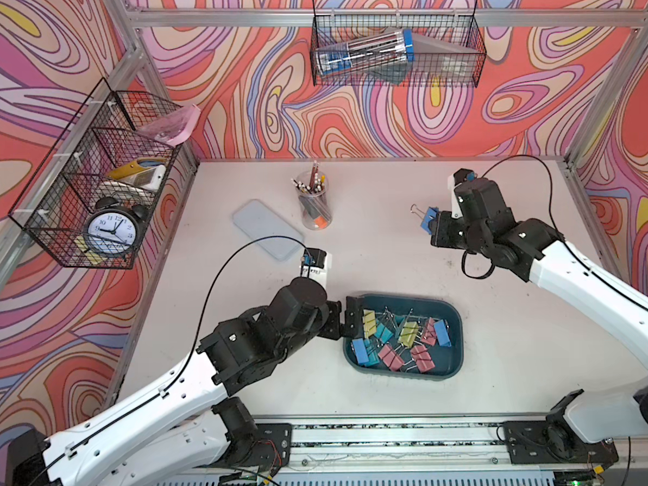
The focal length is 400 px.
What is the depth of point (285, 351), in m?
0.562
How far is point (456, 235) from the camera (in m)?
0.694
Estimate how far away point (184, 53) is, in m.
0.989
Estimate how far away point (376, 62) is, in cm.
81.3
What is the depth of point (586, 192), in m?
1.209
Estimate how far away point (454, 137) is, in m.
1.210
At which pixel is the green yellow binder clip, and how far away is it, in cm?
(409, 331), 87.2 cm
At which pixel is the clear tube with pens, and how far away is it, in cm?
(389, 49), 79.7 cm
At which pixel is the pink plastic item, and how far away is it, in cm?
(174, 128), 78.6 cm
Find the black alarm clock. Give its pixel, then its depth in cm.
(113, 231), 68.8 cm
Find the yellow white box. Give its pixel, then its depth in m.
(149, 173), 0.754 m
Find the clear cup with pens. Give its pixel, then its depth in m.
(311, 189), 0.945 m
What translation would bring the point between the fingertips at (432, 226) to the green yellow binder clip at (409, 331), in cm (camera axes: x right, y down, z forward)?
-4.2, 23.3, 4.9
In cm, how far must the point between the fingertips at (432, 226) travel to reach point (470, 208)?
20.7
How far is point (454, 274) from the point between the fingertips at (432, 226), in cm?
22.0
